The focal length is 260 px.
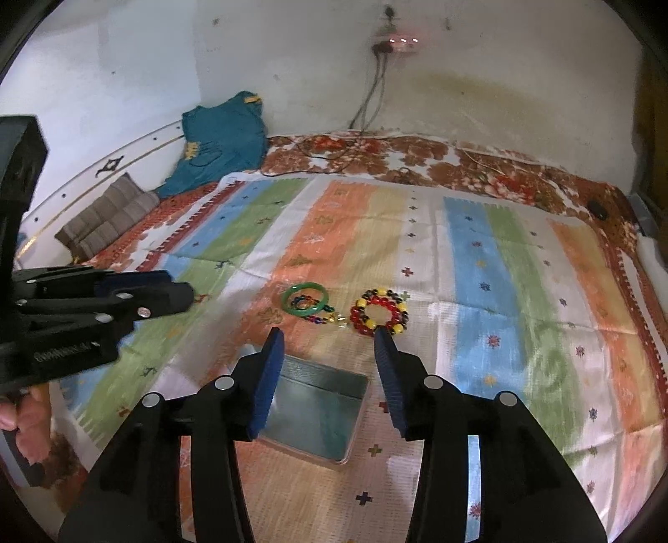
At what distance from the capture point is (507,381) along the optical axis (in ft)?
0.864

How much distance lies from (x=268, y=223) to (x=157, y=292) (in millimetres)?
479

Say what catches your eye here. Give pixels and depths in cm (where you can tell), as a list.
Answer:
- green bangle (304, 299)
- metal tin (317, 414): 26.2 cm
- red-and-yellow bead bracelet (380, 315)

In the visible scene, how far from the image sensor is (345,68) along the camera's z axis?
764mm

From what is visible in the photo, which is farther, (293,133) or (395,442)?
(293,133)

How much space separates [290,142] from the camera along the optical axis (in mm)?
961

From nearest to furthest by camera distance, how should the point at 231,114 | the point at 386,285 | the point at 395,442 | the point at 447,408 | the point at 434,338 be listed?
the point at 447,408, the point at 395,442, the point at 434,338, the point at 386,285, the point at 231,114

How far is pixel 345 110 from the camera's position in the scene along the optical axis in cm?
89.3

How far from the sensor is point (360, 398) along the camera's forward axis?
0.266m

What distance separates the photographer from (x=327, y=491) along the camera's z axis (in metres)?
0.192

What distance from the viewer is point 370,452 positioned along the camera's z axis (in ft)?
0.733

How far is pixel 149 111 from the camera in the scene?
75.4cm

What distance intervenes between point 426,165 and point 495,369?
0.691 metres

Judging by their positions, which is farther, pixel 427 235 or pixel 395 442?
pixel 427 235

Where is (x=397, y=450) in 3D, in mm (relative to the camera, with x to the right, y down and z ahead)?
(67, 187, 218)

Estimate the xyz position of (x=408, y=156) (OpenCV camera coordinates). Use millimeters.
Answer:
(263, -408, 803)

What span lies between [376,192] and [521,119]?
0.696 m

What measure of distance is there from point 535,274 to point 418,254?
262mm
